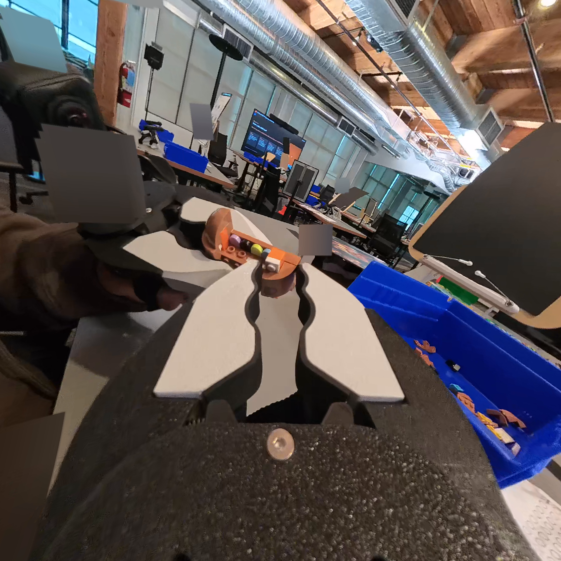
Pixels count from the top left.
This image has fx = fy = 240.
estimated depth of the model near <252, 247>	0.15 m
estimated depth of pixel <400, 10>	2.13 m
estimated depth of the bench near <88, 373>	0.19 m
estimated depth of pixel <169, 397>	0.06 m
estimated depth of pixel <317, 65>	4.35 m
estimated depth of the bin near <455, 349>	0.43 m
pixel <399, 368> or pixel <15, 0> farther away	pixel <15, 0>
